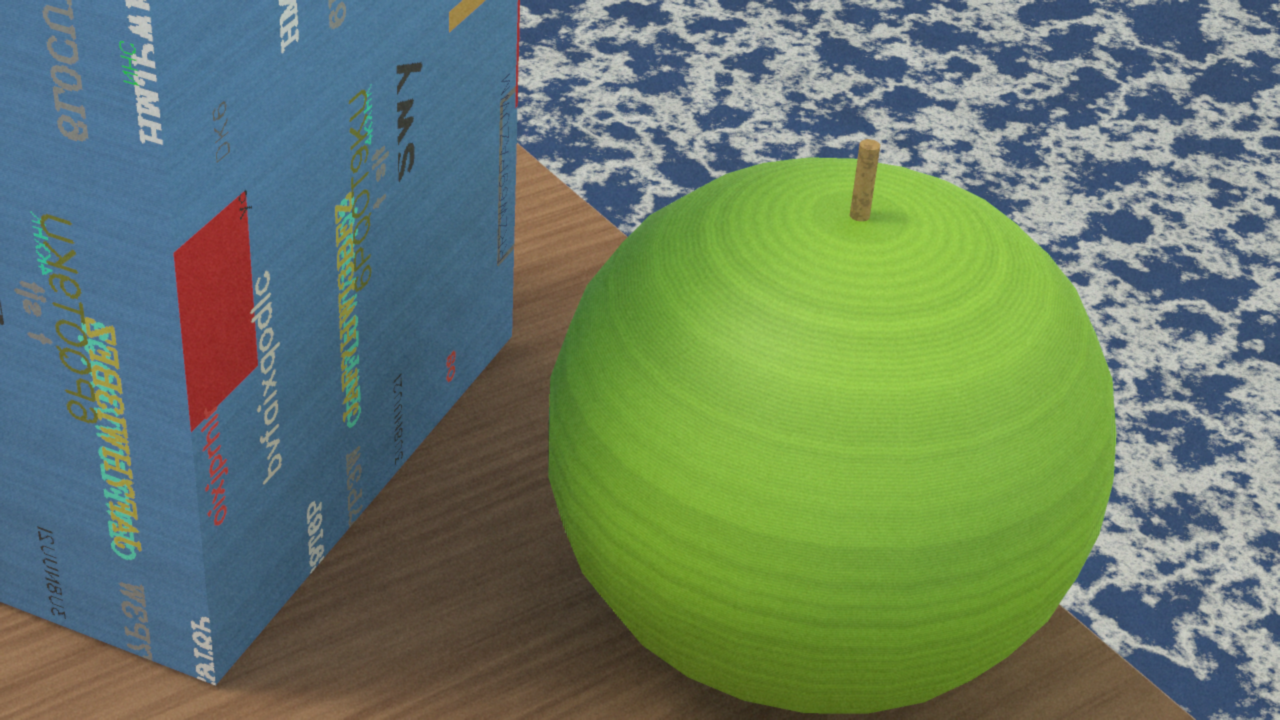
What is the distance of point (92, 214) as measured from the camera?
234mm

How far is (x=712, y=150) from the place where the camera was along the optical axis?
2.113m

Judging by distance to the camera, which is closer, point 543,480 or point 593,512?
point 593,512

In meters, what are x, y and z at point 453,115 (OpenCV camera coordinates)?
(-0.027, -0.035, 0.293)

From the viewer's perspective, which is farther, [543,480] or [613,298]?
[543,480]

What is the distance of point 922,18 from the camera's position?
2370 mm

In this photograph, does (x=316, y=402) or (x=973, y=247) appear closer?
(x=973, y=247)

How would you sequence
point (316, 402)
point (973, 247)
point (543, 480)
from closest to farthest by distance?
point (973, 247) → point (316, 402) → point (543, 480)

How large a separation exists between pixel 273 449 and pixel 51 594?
0.039 metres

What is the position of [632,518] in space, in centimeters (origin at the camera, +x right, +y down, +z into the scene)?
(-0.1, 1.9, 24.7)

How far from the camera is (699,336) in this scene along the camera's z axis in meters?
0.242

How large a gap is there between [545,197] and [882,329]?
147 mm

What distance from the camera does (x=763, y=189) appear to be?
0.845 feet

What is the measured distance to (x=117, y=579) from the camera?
27.1 cm

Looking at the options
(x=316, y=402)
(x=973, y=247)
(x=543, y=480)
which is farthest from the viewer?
(x=543, y=480)

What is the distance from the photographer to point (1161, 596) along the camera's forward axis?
161.8 cm

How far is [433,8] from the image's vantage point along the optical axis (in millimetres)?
276

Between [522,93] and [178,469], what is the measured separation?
1953 mm

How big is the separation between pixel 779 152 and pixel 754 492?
6.228 ft

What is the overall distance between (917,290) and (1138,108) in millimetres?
2072

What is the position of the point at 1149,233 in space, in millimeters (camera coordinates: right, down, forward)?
(506, -126, 2035)

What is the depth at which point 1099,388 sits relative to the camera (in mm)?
255
